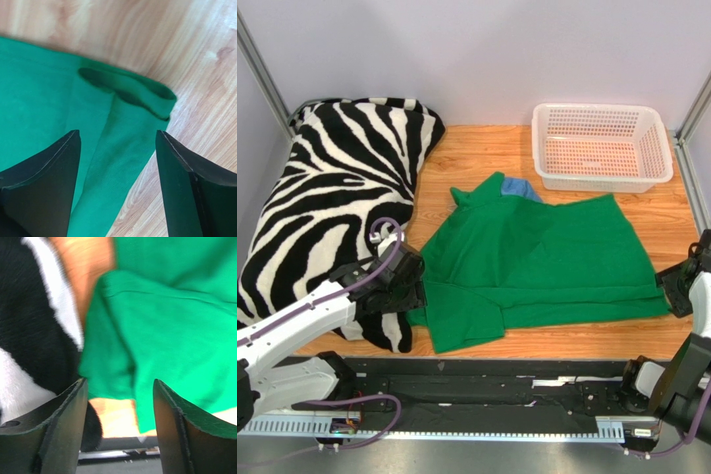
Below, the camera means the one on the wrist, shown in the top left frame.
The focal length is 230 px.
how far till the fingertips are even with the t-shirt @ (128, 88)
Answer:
0.046 m
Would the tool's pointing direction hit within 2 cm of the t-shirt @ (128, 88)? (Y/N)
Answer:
Y
